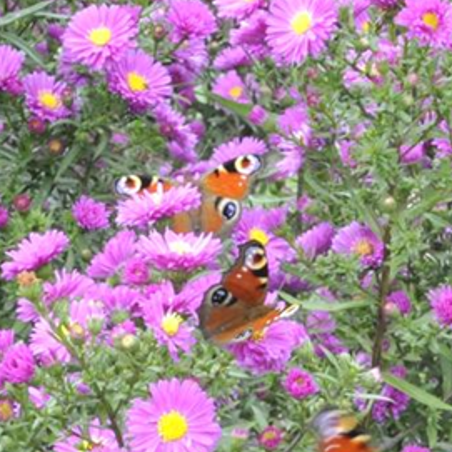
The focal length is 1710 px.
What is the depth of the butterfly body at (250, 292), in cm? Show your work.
Edge pixels: (256, 240), (211, 342)
True span ≈ 16.9 cm
Apparent span = √((256 - 211)² + (342 - 240)²) = 111 px
Distance = focal length × true span / apparent span = 1710 × 16.9 / 111 = 260.4 cm
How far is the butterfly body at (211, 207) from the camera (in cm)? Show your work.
Edge pixels: (117, 191), (259, 165)
True span ≈ 26.6 cm
Apparent span = √((259 - 117)² + (191 - 165)²) = 144 px
Distance = focal length × true span / apparent span = 1710 × 26.6 / 144 = 315.9 cm
